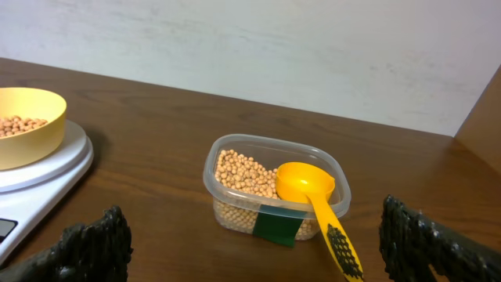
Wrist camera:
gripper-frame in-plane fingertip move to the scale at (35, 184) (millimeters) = 225 left, 82 down
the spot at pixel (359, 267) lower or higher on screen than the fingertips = lower
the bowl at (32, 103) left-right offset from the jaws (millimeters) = 270 left
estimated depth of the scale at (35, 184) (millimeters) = 265
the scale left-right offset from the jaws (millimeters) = 225 left
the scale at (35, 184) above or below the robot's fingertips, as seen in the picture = above
